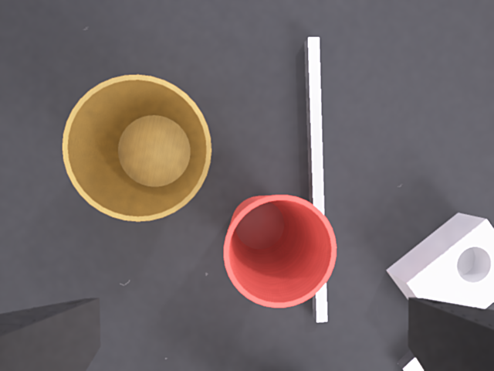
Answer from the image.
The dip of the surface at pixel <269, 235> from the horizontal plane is 0°.
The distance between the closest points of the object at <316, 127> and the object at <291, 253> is 2 centimetres.
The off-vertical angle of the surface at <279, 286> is 6°.
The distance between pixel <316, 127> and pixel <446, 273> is 16 centimetres.
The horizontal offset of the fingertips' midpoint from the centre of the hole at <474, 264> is 20 centimetres.
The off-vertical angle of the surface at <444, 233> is 0°.
